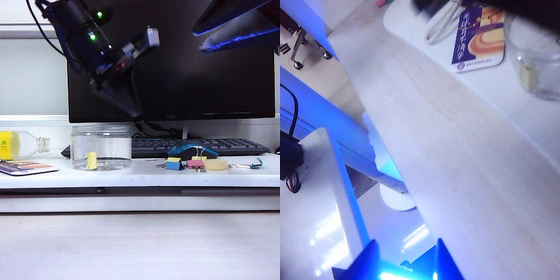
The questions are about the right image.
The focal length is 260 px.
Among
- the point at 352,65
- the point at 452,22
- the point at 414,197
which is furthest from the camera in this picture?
the point at 352,65

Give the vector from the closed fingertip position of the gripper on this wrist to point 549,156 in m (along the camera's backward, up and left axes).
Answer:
(-0.143, 0.021, -0.122)

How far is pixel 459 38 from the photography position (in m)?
0.363

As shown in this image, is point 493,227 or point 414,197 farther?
point 414,197

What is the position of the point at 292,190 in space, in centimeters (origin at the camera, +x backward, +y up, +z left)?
(-47.9, -8.8, 22.2)

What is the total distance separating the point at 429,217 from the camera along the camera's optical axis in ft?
1.104

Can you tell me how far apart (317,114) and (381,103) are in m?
0.415

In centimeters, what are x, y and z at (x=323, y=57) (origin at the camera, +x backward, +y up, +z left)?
(-239.1, 72.6, 84.2)

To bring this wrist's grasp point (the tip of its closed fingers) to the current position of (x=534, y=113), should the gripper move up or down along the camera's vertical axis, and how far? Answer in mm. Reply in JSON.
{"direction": "up", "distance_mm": 64}

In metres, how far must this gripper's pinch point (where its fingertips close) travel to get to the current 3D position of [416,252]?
1.144

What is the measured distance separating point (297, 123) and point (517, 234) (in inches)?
27.45

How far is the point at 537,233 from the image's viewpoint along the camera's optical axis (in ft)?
0.871

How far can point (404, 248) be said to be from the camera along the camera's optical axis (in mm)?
1187

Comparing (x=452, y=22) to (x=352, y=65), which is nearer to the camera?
(x=452, y=22)

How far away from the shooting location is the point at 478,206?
30.9 centimetres

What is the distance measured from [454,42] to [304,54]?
8.583ft

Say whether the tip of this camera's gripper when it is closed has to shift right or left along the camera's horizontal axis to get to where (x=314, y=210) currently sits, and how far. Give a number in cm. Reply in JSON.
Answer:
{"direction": "left", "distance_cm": 16.4}

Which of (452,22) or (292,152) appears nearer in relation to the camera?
(452,22)

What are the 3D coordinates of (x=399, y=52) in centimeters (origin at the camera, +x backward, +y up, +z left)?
(-52.8, 17.3, 4.1)

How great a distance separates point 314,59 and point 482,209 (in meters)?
2.537

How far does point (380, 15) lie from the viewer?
0.630m

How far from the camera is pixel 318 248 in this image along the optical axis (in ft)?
1.306

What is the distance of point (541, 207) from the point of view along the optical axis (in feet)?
0.900

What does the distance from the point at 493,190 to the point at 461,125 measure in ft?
0.350

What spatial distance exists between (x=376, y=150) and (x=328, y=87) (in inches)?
60.39

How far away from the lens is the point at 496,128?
1.128 ft

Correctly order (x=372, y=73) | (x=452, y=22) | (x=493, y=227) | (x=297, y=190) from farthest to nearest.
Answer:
(x=372, y=73) > (x=297, y=190) > (x=452, y=22) > (x=493, y=227)
